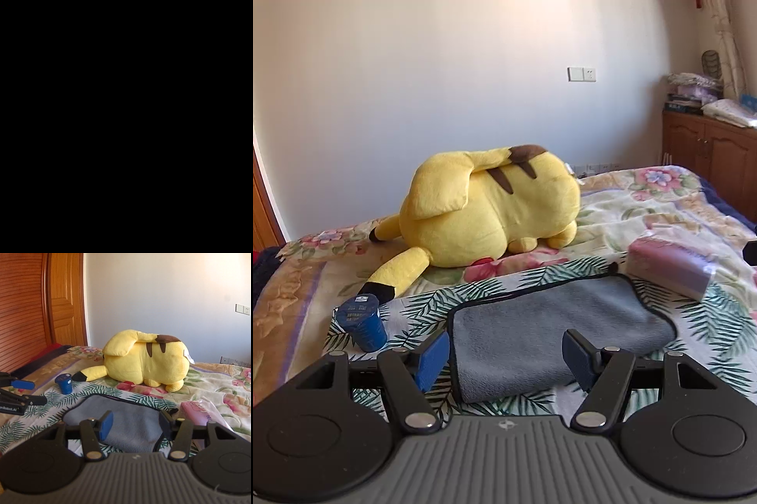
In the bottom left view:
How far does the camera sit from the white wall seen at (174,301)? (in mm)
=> 1254
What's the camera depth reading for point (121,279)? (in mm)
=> 1375
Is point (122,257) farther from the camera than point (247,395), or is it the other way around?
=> point (122,257)
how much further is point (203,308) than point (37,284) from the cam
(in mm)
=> 497
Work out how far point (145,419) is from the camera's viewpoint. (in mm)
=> 383
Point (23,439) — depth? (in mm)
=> 318
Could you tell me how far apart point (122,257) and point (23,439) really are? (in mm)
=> 1849
